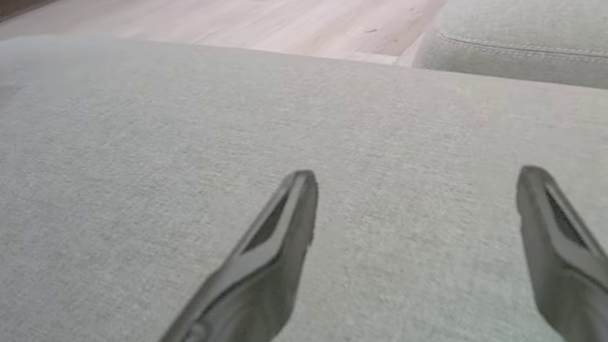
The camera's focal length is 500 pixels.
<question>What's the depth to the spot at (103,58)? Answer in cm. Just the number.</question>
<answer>44.8</answer>
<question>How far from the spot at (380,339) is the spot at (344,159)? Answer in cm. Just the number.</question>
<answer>10.6</answer>
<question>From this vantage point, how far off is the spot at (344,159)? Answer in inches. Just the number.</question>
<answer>9.8</answer>
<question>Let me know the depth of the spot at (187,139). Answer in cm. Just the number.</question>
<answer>29.3</answer>
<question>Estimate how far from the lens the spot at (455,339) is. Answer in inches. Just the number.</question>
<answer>6.1</answer>
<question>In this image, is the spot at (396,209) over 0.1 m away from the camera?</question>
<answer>yep</answer>
